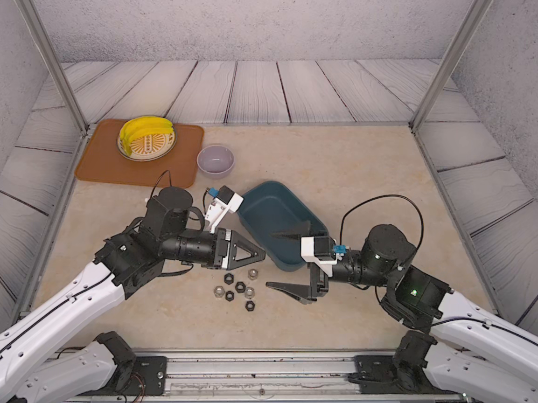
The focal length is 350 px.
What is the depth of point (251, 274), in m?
0.887
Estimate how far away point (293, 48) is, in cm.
104.5
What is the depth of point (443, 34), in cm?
101.0
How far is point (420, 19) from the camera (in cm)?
97.6
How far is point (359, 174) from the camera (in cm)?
110.4
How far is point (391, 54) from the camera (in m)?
1.059
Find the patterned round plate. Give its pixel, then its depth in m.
(151, 148), 1.159 m
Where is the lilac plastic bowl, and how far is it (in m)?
(215, 161), 1.093 m
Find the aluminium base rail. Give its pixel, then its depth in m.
(320, 372), 0.761 m
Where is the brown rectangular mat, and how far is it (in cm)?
(101, 157), 113.8 cm
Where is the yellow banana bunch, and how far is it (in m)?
(135, 127), 1.151 m
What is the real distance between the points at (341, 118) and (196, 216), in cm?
87.2
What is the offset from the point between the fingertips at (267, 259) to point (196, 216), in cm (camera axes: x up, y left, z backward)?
9.1, 11.9, 7.8
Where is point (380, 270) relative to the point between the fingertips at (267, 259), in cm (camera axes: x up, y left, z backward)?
0.7, -16.8, 7.8
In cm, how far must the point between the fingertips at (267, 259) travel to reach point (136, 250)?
23.2
